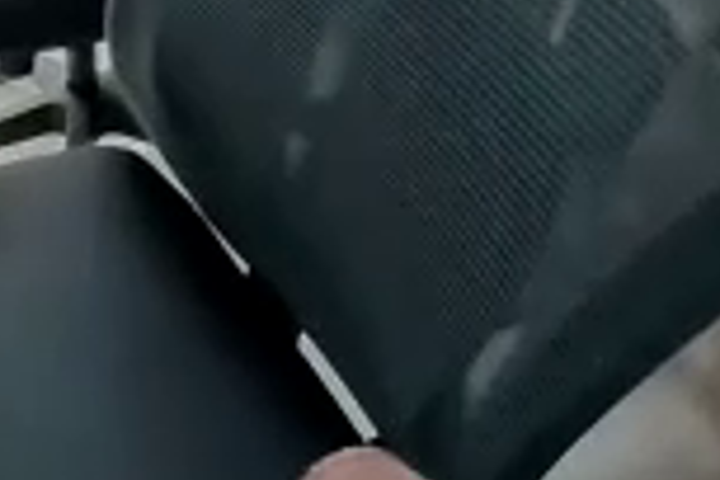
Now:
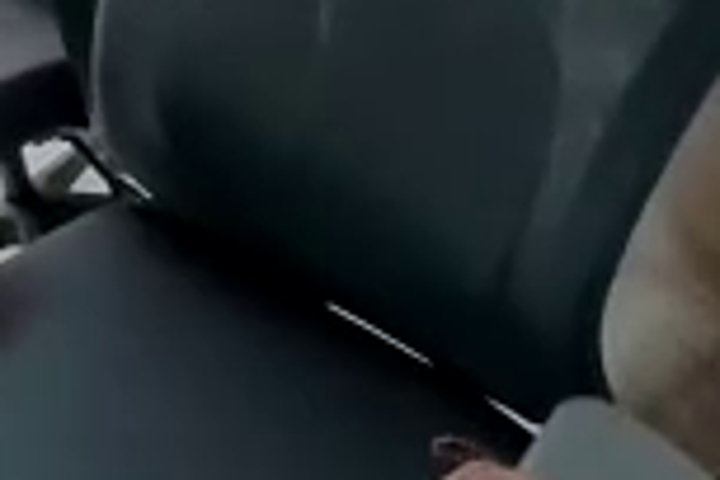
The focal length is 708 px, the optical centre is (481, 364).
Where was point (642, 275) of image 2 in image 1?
[639, 424]
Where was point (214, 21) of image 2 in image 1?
out of view
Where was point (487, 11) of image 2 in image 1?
[499, 86]
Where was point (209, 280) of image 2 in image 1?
[163, 265]
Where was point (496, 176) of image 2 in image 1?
[450, 295]
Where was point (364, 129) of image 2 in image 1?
[333, 175]
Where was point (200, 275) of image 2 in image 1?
[155, 257]
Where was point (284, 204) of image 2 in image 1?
[245, 221]
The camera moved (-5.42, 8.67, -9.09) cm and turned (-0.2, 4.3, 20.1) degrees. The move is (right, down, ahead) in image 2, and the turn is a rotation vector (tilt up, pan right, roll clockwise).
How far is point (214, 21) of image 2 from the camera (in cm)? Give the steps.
Match in image 1: out of view, so can't triangulate
Estimated depth ≈ 43.6 cm
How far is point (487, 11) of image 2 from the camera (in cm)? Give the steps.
Match in image 1: (499, 86)
Lens distortion: too large to triangulate
Estimated depth ≈ 36.0 cm
